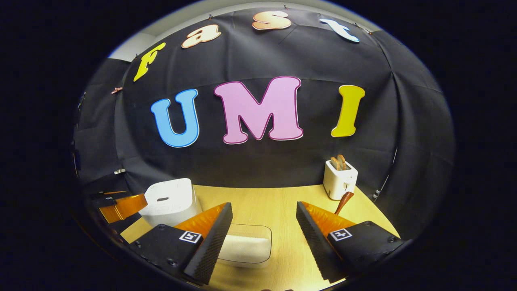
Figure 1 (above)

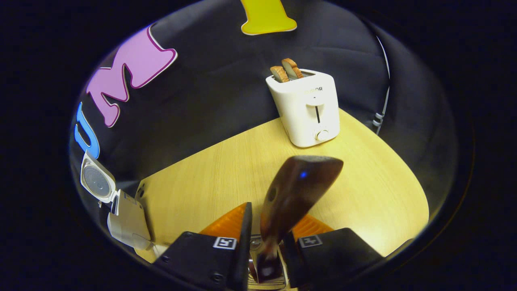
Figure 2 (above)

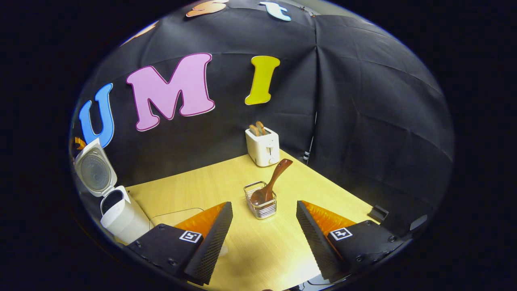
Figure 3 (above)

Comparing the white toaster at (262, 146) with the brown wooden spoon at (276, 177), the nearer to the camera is the brown wooden spoon.
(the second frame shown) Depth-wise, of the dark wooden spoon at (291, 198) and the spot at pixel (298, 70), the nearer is the dark wooden spoon at (291, 198).
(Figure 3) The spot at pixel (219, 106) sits 53.6cm from the camera.
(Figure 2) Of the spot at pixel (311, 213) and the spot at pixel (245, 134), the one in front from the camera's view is the spot at pixel (311, 213).
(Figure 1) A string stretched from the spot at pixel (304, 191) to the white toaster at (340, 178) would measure 23.9cm.
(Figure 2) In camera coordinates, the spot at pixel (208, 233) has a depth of 7.2cm.
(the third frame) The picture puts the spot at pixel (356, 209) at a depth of 32.0cm.
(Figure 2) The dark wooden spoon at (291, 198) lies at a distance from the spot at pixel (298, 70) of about 30.4cm.
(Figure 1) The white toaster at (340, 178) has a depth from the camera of 47.7cm.
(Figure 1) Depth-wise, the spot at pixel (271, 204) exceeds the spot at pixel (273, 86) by 11.9cm.
